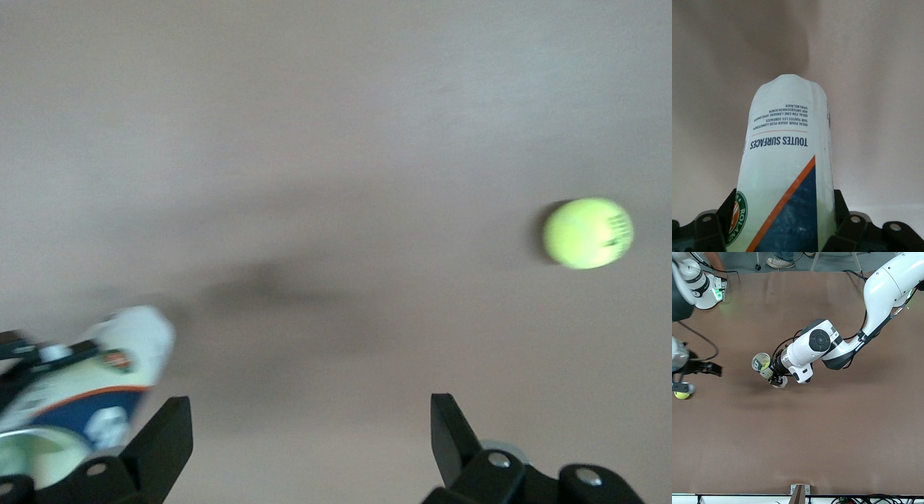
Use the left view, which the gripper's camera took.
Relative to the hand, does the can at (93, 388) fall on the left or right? left
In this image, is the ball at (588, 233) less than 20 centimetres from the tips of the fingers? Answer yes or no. No
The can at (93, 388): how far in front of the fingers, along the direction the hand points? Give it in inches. 4.7
